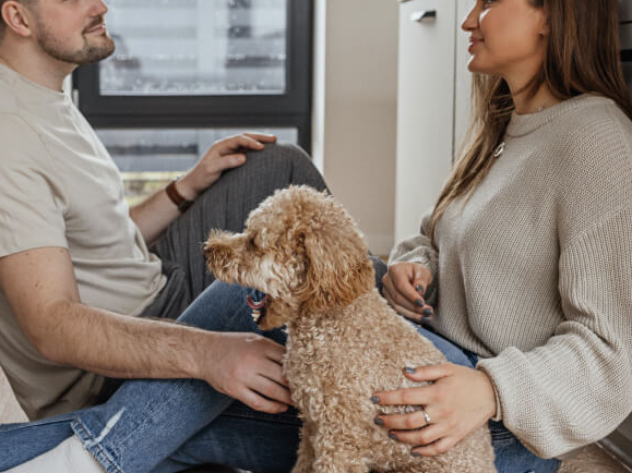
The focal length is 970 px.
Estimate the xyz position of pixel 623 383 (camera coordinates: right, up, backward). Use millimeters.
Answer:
(449, -215, -1469)

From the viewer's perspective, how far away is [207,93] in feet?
13.6

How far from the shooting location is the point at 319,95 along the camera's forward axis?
4.09m

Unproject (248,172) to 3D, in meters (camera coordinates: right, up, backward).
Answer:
(-0.14, 0.13, -2.03)

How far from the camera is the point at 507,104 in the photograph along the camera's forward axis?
5.88 ft

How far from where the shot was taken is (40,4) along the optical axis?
1.79 meters

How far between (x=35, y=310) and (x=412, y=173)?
1689 millimetres

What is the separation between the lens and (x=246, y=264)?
4.49ft

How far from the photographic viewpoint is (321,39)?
4.02 m

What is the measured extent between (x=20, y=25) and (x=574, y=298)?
1.10m

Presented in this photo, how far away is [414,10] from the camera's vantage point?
2.98 m

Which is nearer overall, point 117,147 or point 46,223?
point 46,223

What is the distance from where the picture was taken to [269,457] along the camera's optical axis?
1.79 meters

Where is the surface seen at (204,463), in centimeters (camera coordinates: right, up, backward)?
(-21, -43, -185)

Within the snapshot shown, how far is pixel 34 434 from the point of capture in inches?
66.3

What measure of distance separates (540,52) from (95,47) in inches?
32.5

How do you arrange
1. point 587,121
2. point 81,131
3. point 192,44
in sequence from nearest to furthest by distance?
1. point 587,121
2. point 81,131
3. point 192,44

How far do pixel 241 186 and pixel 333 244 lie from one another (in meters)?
0.73

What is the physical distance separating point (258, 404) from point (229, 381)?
0.06 m

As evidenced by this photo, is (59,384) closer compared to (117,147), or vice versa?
(59,384)

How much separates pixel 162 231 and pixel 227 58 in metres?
2.16

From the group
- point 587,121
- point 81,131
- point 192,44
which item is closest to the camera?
point 587,121

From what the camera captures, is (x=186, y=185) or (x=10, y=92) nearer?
(x=10, y=92)
